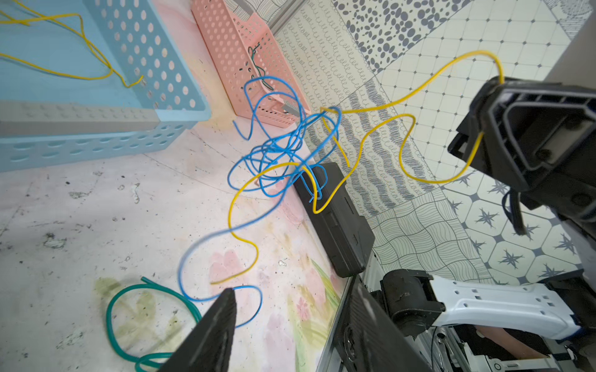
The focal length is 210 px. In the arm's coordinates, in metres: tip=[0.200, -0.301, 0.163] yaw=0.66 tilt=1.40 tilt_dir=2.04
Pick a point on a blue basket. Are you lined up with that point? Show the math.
Blue basket: pixel (125, 28)
Spot straight below the gripper: (153, 352)
Error right in the picture ≈ -0.176 m
Error up in the picture ≈ 0.247 m
Picture right, in the arm's axes = (cos(yaw), sin(yaw)) = (cos(0.66), sin(0.66)) = (0.790, 0.613)
Picture up, in the arm's axes = (-sin(yaw), cos(yaw)) = (-0.613, 0.790)
Move = error right · picture right + error up · picture up = -0.176 · (0.790, 0.613) + 0.247 · (-0.613, 0.790) = (-0.290, 0.087) m
Goal = tip + move = (0.200, -0.301) + (-0.290, 0.087) = (-0.090, -0.214) m
Length of the move = √((-0.290)² + 0.087²) = 0.303 m
Lined up (within 0.02 m)? 0.303 ≥ 0.02, so no
